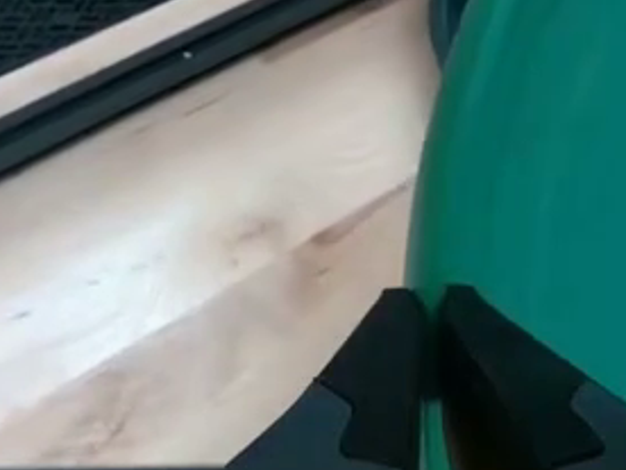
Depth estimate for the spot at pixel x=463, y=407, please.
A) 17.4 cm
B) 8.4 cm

B

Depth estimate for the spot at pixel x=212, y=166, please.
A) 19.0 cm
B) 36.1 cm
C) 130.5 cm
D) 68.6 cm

B

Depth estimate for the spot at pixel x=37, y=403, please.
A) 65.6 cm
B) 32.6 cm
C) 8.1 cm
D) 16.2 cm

B

